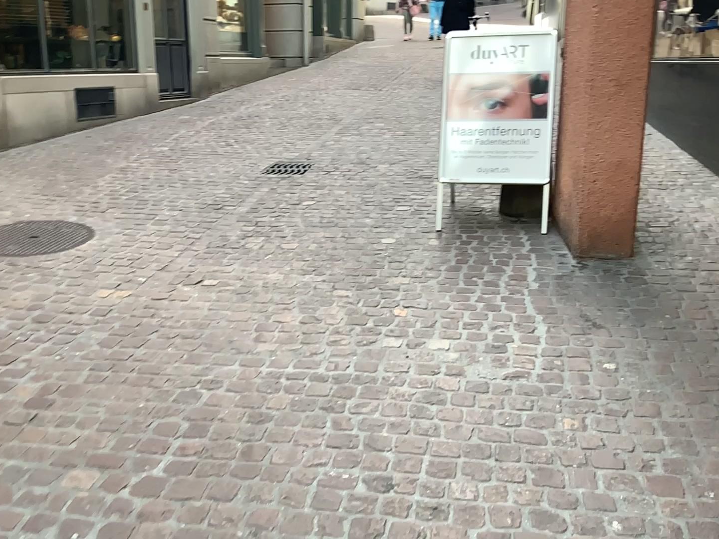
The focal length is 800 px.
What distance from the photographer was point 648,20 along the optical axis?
3.91 m

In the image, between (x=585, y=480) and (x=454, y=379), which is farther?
(x=454, y=379)

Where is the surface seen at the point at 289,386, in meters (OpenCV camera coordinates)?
(-0.26, 0.44, 3.01)

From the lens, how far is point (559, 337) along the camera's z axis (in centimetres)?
334

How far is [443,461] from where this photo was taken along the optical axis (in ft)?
8.22

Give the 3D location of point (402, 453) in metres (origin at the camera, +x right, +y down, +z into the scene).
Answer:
(0.13, 0.58, 2.55)

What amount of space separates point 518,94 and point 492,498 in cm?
289

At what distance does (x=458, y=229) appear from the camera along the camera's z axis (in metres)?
4.78

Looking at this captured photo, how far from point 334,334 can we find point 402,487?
1169mm

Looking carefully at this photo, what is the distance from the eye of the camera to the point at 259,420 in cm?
277

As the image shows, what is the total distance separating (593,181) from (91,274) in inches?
106

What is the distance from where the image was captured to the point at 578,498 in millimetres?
2320

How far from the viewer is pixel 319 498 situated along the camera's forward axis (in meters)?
2.33

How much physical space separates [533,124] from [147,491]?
314 centimetres

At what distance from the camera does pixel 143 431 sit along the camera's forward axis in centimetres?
272

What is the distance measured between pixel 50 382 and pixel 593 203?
2.71 metres

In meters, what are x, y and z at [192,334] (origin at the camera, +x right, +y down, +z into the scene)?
(-0.74, 0.29, 3.52)

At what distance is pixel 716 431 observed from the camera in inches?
104

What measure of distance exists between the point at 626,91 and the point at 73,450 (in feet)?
9.82
